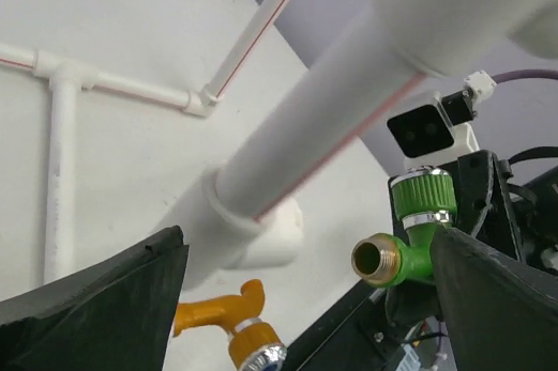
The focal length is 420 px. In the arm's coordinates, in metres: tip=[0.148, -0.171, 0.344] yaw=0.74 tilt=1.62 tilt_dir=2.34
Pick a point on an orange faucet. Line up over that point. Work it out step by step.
Orange faucet: pixel (256, 349)
Going straight down, the gripper lands at: (310, 236)
Error right in the image ≈ 0.072 m (measured parallel to the ground, though from here the point appears left of the landing spot)
Error up in the image ≈ 0.027 m (measured parallel to the ground, though from here the point appears below the landing spot)
Image right, in the arm's axes = (cos(yaw), sin(yaw)) = (cos(0.74), sin(0.74)) = (0.738, 0.674)
Image up, in the arm's axes = (-sin(yaw), cos(yaw)) = (-0.674, 0.738)
Move = error right × image right + error up × image up = 0.072 × (0.738, 0.674) + 0.027 × (-0.674, 0.738) = (0.035, 0.068) m
New position = tip + move = (0.148, -0.171) + (0.035, 0.068) = (0.183, -0.103) m
Length of the move = √(0.035² + 0.068²) = 0.076 m
Lined up before moving (within 0.02 m)? 0.076 ≥ 0.02, so no
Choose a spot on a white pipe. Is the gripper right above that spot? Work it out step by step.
White pipe: pixel (342, 94)
Going straight down, the gripper lands at: (310, 236)
Error right in the image ≈ -0.028 m (measured parallel to the ground, though from here the point appears right of the landing spot)
Error up in the image ≈ 0.005 m
Image right, in the arm's axes = (cos(yaw), sin(yaw)) = (cos(0.74), sin(0.74)) = (0.738, 0.674)
Image up, in the arm's axes = (-sin(yaw), cos(yaw)) = (-0.674, 0.738)
Move = error right × image right + error up × image up = -0.028 × (0.738, 0.674) + 0.005 × (-0.674, 0.738) = (-0.024, -0.015) m
New position = tip + move = (0.148, -0.171) + (-0.024, -0.015) = (0.124, -0.186) m
Length of the move = √((-0.024)² + (-0.015)²) = 0.028 m
Lined up (within 0.02 m)? 0.028 ≥ 0.02, so no
